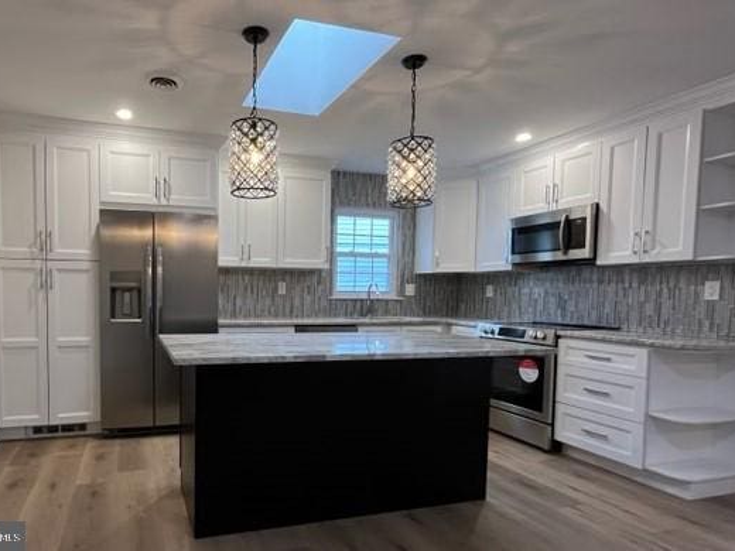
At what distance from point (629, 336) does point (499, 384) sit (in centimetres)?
124

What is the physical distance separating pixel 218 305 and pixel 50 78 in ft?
6.71

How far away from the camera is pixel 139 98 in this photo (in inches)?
130

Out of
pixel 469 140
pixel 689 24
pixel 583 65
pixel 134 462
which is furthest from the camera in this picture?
pixel 469 140

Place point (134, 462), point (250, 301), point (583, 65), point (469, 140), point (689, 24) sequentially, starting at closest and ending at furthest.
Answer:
point (689, 24), point (583, 65), point (134, 462), point (469, 140), point (250, 301)

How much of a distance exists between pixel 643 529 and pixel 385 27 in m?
2.64

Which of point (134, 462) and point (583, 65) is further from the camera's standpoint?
point (134, 462)

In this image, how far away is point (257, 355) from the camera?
6.78 ft

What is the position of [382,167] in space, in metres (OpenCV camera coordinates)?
(0.15, -1.06, 5.13)

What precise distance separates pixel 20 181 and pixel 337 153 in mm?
2376

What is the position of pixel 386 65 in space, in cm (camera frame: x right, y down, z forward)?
(10, -108, 268)

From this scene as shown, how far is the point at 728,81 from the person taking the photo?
2.77 meters

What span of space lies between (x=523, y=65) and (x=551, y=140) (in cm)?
153

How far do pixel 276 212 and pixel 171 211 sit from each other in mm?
898

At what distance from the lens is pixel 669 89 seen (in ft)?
9.69

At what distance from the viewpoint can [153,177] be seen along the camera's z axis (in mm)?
4084

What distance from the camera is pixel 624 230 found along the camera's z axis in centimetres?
344

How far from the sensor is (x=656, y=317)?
140 inches

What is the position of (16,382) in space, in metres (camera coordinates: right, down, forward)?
(-2.47, 0.75, 3.74)

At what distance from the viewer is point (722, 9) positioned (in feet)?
6.79

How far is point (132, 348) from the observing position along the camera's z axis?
3906mm

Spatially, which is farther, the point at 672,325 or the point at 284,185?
the point at 284,185
